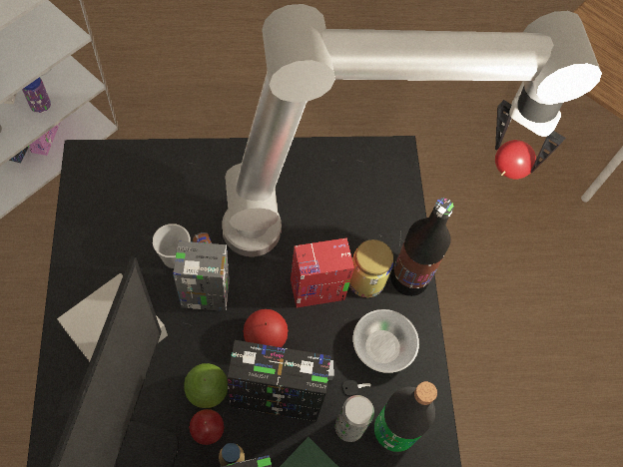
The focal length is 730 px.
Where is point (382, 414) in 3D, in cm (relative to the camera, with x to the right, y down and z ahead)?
(11.7, 29.9, 121.6)

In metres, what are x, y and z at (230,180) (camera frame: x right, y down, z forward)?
(-0.152, -0.100, 1.361)

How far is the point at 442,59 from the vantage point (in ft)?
3.429

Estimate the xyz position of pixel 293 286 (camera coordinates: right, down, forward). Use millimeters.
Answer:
(-36, 105, 1435)

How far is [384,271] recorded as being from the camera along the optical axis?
1.357 meters

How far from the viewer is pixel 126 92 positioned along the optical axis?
2743 mm

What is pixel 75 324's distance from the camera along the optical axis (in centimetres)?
132.4

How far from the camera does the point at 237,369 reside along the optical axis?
116.7cm

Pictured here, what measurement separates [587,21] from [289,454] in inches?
71.55

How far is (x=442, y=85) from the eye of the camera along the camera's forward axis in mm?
2857

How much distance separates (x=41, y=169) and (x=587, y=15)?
75.66 inches

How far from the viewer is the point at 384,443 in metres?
1.267

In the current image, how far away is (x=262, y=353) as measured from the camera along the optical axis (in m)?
1.181

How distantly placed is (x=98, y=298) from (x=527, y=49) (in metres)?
0.853

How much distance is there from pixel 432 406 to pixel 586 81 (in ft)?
1.779

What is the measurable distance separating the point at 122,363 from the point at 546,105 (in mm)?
769

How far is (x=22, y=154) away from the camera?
2.555 m

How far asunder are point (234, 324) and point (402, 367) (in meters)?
0.329
